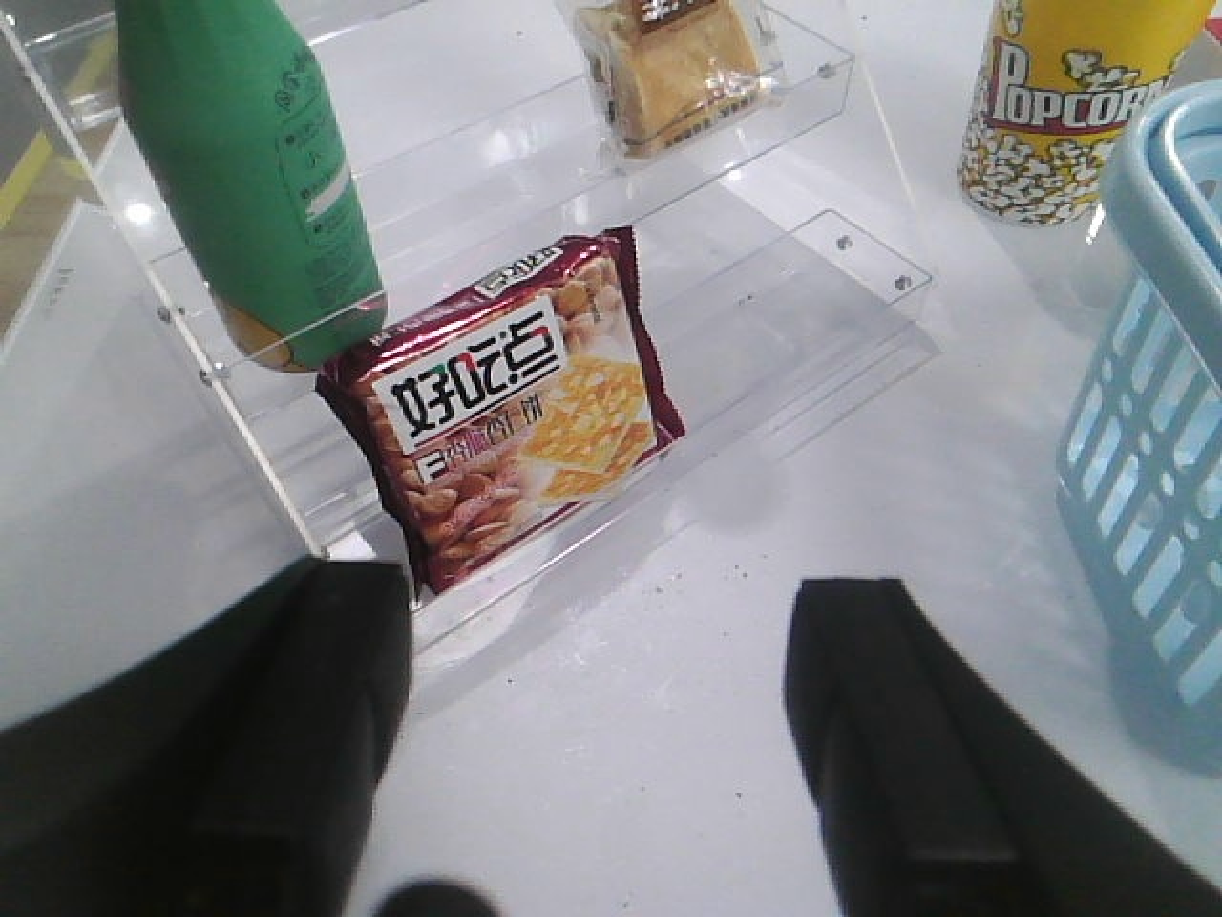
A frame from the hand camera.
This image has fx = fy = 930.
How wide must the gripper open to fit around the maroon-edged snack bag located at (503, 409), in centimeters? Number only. 13
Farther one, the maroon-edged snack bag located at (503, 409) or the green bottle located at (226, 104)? maroon-edged snack bag
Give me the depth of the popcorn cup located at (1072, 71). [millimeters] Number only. 495
